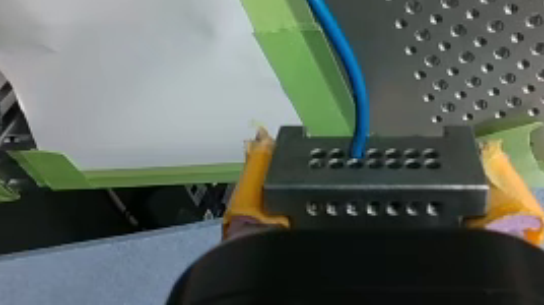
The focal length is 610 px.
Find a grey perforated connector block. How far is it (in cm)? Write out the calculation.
Location: (417, 181)
Opposite edges: (266, 176), (484, 176)
Size in pixels = 484 - 266 = 218 px
Real size ≈ 3.9 cm
Depth = focal length · real size / size in pixels = 610 · 3.9 / 218 = 10.9 cm
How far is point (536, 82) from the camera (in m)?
0.352
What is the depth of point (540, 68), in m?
0.345
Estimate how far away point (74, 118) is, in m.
0.487
